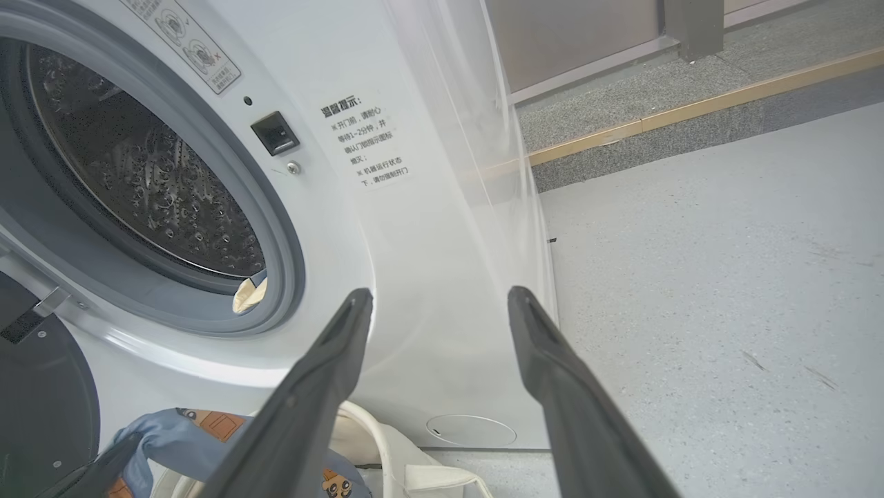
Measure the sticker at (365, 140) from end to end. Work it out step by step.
Physical size: about 4.9 cm
Endpoints: (350, 95), (382, 186)
Size in the image = sqrt((382 - 350)^2 + (186 - 95)^2) = 96 px
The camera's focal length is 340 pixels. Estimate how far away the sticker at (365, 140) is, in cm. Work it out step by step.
Distance = focal length * physical size / size in the image = 340 * 4.9 / 96 = 17.4 cm
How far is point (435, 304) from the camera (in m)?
0.26
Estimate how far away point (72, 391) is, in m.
0.38
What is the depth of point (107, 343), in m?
0.42
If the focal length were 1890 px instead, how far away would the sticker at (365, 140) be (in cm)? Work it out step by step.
Distance = focal length * physical size / size in the image = 1890 * 4.9 / 96 = 96.5 cm
